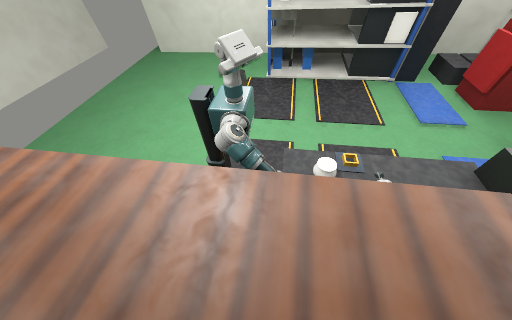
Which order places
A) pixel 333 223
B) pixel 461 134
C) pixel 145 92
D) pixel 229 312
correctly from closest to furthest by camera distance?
pixel 229 312 < pixel 333 223 < pixel 461 134 < pixel 145 92

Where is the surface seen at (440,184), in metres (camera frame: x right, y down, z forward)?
(0.938, 0.125, 0.980)

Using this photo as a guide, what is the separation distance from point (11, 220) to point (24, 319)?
0.396 ft

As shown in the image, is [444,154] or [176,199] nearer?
[176,199]

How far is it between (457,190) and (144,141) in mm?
2986

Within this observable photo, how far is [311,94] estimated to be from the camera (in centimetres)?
320.0

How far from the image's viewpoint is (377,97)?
305.1cm

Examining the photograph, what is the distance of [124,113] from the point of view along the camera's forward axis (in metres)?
3.09

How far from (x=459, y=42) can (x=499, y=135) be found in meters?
2.64

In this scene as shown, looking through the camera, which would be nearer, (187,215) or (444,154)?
(187,215)

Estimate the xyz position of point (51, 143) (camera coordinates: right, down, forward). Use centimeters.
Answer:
(-285.3, -23.0, 268.8)

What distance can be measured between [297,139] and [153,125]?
2098mm

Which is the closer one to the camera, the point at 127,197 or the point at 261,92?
the point at 127,197

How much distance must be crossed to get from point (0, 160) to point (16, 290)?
0.23 meters

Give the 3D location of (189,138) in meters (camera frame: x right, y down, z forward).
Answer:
(-0.904, -0.292, 2.619)

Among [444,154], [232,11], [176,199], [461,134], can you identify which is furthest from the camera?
[232,11]

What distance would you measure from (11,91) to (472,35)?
8.62 metres

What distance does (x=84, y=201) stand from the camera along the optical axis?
8.92 inches

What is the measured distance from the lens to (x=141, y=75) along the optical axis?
3987 millimetres

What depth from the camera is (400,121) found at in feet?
8.67

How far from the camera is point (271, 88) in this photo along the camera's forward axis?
11.008 feet

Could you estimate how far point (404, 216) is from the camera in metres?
0.20

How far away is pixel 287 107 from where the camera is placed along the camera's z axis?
295.7 cm
